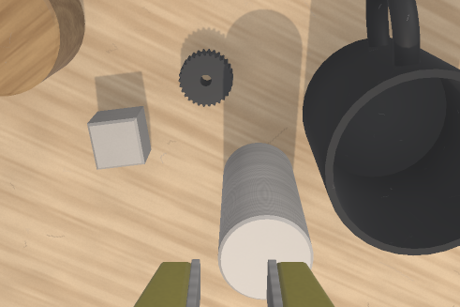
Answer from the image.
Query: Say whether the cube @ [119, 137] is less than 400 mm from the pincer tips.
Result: yes
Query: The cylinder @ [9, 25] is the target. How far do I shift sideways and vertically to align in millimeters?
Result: left: 89 mm, up: 30 mm
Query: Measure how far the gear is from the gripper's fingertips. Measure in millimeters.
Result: 166 mm
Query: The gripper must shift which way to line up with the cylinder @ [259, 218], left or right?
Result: right
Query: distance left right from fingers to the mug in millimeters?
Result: right: 89 mm
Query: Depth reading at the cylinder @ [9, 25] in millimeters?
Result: 226 mm
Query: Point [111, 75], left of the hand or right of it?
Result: left
